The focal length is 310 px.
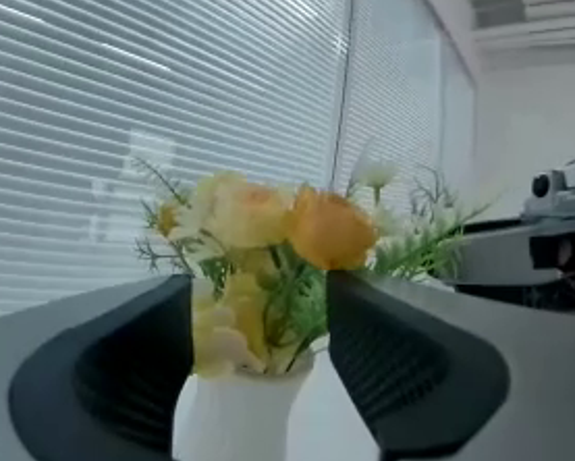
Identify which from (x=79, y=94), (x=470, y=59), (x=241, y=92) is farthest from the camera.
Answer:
(x=470, y=59)

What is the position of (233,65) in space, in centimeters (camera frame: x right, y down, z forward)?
(-11.6, -35.1, 60.0)

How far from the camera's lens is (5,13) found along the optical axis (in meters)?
0.275

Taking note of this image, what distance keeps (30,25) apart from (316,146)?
2.358 feet

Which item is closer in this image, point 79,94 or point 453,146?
point 79,94

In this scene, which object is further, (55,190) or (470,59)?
(470,59)

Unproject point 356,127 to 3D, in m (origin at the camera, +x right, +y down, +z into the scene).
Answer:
(0.224, -0.319, 0.952)

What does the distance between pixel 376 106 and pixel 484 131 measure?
2.125 m

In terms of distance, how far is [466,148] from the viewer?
2.139 metres

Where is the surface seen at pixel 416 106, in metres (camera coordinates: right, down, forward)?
(0.608, -0.539, 1.317)

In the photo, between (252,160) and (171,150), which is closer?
(171,150)

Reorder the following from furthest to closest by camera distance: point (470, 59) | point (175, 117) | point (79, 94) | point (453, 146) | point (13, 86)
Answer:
1. point (470, 59)
2. point (453, 146)
3. point (175, 117)
4. point (79, 94)
5. point (13, 86)

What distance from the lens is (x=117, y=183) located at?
0.493m

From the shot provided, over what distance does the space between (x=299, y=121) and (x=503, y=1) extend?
299.4 cm

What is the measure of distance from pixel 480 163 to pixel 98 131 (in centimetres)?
293.2

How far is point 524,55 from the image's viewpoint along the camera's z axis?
7.517ft

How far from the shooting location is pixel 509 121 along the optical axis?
94.37 inches

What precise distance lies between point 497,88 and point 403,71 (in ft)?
6.669

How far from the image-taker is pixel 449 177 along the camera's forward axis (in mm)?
1834

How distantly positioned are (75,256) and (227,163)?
1.147ft

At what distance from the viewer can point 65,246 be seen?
17.91 inches

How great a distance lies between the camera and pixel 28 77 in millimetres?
337

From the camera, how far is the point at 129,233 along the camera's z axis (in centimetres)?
53.5
